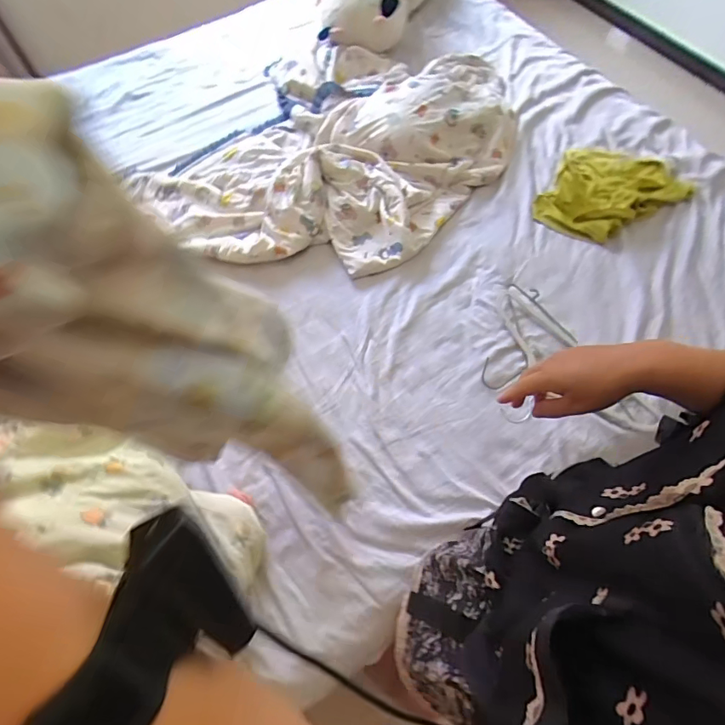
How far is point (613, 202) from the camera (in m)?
1.06
